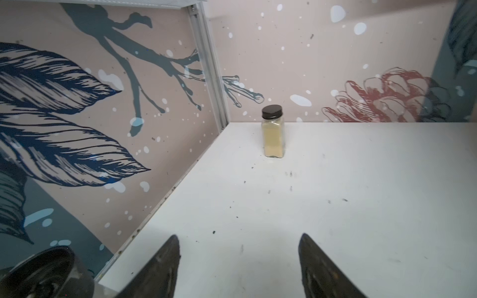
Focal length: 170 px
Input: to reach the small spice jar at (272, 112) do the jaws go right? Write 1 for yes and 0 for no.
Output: 1
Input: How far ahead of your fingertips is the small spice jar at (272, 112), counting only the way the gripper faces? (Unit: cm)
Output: approx. 26.8 centimeters
